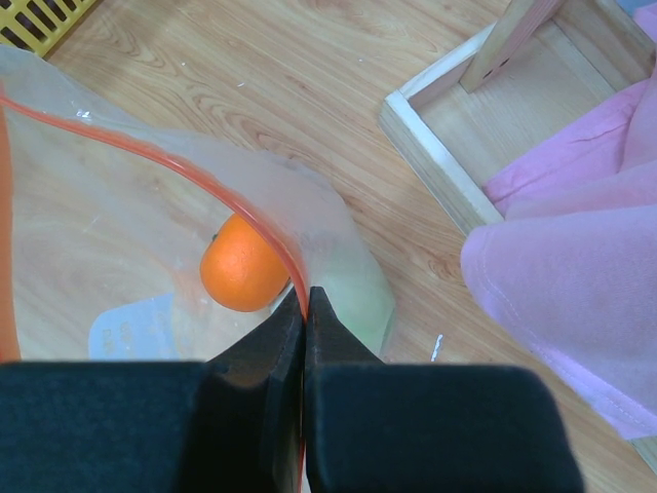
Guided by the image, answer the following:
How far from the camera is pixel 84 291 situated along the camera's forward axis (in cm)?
36.7

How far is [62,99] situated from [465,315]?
0.445 metres

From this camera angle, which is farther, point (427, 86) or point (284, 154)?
point (284, 154)

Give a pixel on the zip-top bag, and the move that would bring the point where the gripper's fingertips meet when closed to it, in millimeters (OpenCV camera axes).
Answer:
[113,236], offset (-195, -26, 227)

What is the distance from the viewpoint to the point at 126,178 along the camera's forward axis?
38.6 centimetres

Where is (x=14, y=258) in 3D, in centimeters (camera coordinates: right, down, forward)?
(-29.2, 1.4, 37.1)

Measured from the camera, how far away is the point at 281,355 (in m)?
0.083

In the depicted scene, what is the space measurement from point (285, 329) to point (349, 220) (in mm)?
287

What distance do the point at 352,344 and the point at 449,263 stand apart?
0.309 metres

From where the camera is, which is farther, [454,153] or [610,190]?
[454,153]

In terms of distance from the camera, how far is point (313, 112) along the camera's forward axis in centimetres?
40.0

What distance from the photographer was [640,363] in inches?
5.27

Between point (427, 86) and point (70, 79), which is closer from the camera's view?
point (427, 86)

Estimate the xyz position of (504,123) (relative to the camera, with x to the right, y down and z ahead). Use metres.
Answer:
(0.179, -0.120, 0.396)

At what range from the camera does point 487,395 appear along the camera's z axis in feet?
0.104

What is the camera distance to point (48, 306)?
1.195 feet

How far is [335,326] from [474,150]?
34.2cm

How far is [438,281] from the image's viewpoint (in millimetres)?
376
